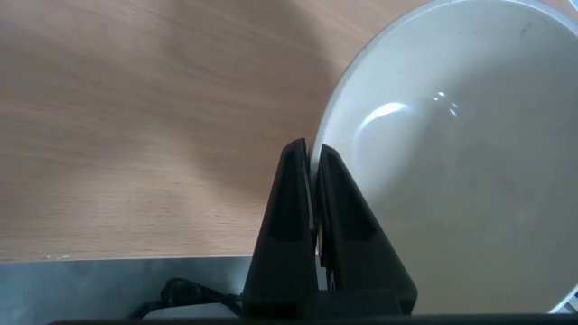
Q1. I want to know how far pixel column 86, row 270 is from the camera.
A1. ~0.708 metres

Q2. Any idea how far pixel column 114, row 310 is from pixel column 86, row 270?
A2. ~0.125 metres

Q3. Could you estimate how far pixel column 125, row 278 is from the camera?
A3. ~0.750 metres

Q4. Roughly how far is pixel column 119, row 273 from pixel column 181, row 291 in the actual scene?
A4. ~0.202 metres

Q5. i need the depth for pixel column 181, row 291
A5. ~0.669 metres

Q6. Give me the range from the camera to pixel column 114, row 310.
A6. ~0.738 metres

